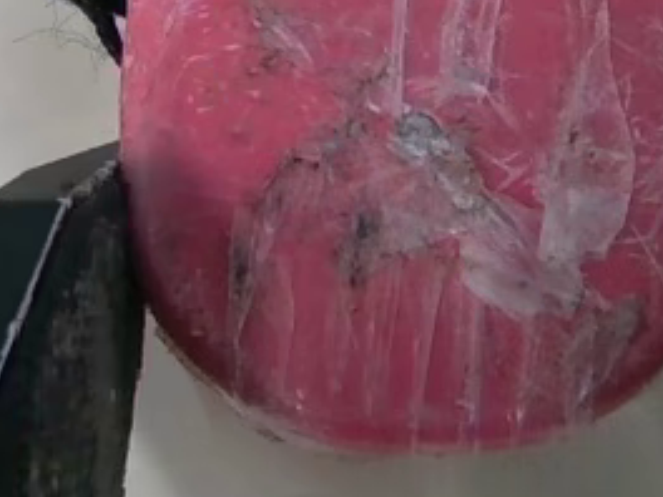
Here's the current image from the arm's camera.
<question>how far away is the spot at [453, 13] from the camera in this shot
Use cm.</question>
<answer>9.0</answer>
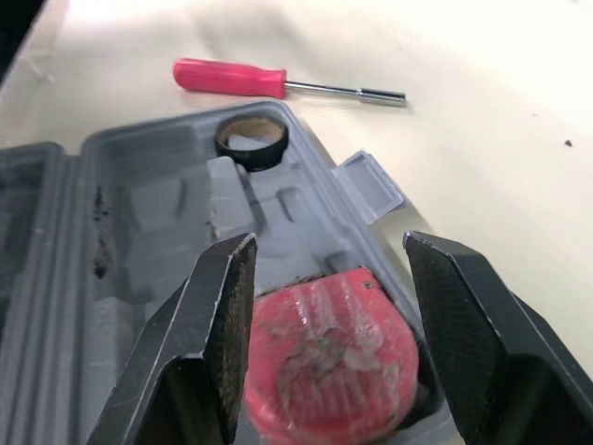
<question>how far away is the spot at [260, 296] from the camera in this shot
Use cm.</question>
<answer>14.5</answer>
